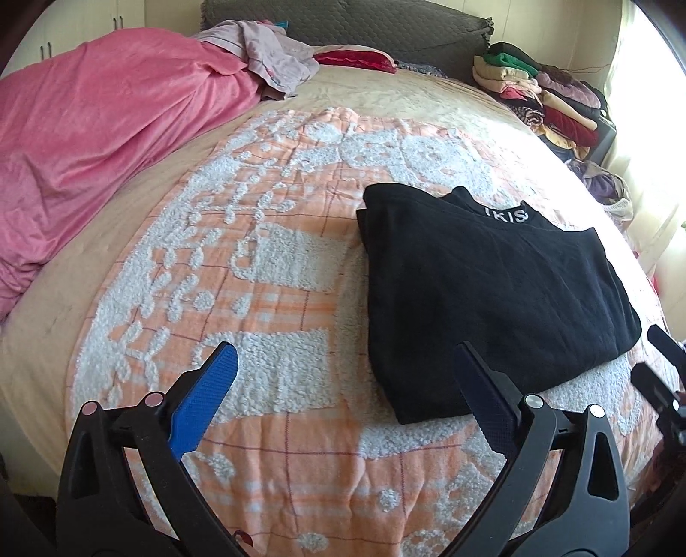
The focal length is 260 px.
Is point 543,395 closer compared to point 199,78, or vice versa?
point 543,395

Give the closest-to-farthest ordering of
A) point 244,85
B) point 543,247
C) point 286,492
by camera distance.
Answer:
point 286,492
point 543,247
point 244,85

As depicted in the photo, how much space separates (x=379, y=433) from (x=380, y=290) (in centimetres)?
10.8

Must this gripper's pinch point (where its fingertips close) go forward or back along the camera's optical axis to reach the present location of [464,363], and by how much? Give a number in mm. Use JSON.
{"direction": "back", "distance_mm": 35}

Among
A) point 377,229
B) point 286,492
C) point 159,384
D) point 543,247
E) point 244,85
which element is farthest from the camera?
point 244,85

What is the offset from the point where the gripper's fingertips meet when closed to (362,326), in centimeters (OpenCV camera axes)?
(1.6, 0.8, 8.1)

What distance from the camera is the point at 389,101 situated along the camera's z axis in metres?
0.668

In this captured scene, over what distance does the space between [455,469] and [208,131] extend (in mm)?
678

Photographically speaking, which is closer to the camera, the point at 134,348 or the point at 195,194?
the point at 134,348

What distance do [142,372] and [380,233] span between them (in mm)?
243

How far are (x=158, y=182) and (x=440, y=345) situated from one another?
1.453 feet

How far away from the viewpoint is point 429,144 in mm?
460

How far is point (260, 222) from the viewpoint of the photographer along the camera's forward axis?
275mm

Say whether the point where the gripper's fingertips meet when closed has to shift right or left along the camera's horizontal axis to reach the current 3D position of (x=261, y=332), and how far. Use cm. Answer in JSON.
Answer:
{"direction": "left", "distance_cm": 6.4}

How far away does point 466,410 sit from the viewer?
155 millimetres

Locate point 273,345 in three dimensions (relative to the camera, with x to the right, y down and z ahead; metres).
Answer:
(-0.053, 0.056, 0.193)

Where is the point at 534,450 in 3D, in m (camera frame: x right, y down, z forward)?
(0.048, 0.044, 0.041)

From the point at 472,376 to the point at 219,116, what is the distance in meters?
0.648

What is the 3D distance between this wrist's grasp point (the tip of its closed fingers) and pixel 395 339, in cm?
6.1

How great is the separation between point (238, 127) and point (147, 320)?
0.450 m

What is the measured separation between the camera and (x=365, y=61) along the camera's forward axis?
1.092m

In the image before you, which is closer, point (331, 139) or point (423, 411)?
point (423, 411)

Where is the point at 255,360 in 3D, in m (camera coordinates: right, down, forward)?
(-0.065, 0.065, 0.183)

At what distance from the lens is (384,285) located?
20.3 centimetres

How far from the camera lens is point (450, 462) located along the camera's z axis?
144mm

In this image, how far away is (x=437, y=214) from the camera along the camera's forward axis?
251mm

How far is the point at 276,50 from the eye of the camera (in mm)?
658
